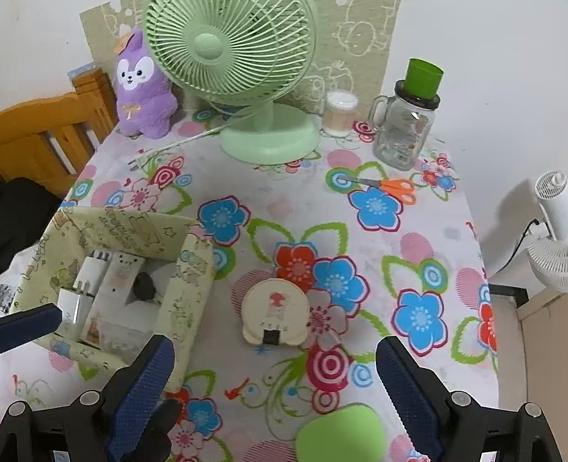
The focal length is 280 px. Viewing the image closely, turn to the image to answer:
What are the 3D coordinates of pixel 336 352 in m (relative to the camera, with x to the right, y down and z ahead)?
(0.058, 0.130, 0.283)

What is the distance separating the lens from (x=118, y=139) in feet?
1.655

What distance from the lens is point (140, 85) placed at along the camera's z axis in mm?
415

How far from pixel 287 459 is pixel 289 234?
0.269 metres

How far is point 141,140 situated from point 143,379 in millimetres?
537

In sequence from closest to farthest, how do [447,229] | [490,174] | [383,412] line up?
1. [383,412]
2. [447,229]
3. [490,174]

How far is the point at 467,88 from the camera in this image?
0.430 meters

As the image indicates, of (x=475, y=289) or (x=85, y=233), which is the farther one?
(x=475, y=289)

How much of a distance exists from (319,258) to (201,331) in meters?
0.167

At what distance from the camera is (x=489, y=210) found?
0.677m

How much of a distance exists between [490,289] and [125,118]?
59.44 inches

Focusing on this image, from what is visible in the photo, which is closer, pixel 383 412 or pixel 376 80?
pixel 383 412

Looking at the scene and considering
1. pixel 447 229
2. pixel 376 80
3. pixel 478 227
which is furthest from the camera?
pixel 478 227

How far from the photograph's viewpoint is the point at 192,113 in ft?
1.786

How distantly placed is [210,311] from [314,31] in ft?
1.082

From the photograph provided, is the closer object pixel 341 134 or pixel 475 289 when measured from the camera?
pixel 475 289

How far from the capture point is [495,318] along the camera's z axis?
1.039 meters

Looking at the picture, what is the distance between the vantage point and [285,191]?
1.361ft

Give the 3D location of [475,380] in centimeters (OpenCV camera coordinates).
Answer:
(24.0, 17.5, 25.6)

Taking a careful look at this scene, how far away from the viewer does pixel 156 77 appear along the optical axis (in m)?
0.417

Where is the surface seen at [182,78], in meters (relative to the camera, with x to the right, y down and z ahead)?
(-0.127, -0.200, 0.311)

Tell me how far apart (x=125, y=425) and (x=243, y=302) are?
24.7cm

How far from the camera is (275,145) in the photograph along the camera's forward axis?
0.451m
